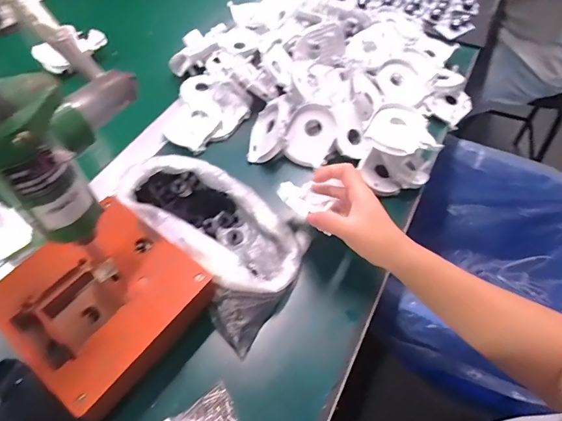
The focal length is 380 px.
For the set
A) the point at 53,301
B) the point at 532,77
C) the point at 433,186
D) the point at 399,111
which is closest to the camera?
the point at 53,301

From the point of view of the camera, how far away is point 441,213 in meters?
0.914

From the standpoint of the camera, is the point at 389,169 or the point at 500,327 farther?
the point at 389,169

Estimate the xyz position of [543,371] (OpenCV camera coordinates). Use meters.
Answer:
(0.246, 0.151, 0.352)

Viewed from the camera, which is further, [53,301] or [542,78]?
[542,78]

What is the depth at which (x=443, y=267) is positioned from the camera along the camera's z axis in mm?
378

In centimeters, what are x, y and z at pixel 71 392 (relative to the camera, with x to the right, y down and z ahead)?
(-16.6, 14.4, 29.7)

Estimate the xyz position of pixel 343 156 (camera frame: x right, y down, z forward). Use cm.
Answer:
(8.6, -7.5, 52.2)

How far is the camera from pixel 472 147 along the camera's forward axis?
768 millimetres

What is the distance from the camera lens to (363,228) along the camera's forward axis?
1.239 ft

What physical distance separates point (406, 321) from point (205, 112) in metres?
0.435

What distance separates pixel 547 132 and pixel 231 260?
4.589 ft

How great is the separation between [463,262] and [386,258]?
652mm

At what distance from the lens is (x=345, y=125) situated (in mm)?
533

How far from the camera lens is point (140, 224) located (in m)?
0.385

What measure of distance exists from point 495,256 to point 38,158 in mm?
983

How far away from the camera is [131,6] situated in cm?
103.9

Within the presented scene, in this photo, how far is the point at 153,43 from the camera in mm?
1126

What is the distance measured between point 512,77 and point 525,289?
57.2 cm

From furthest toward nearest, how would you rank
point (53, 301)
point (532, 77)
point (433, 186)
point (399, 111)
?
point (532, 77) > point (433, 186) > point (399, 111) > point (53, 301)

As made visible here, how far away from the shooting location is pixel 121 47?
109.3 cm

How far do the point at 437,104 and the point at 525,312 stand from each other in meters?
0.350

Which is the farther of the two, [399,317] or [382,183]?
[399,317]
